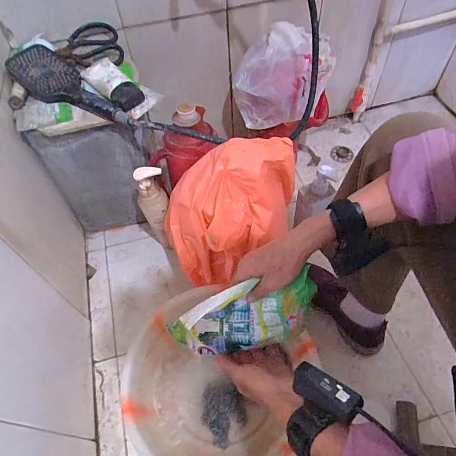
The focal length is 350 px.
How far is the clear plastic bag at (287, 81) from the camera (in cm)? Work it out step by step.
Endpoints: (283, 21), (283, 124)
Actual size ~ 24.4 cm
Size in the image = 124 - 21 = 103 px
Depth = focal length * actual size / size in the image = 350 * 24.4 / 103 = 82.9 cm
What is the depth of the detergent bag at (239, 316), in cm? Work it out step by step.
Endpoints: (168, 330), (316, 288)
Actual size ~ 21.3 cm
Size in the image = sqrt((316 - 168)**2 + (330 - 288)**2) = 154 px
Depth = focal length * actual size / size in the image = 350 * 21.3 / 154 = 48.4 cm
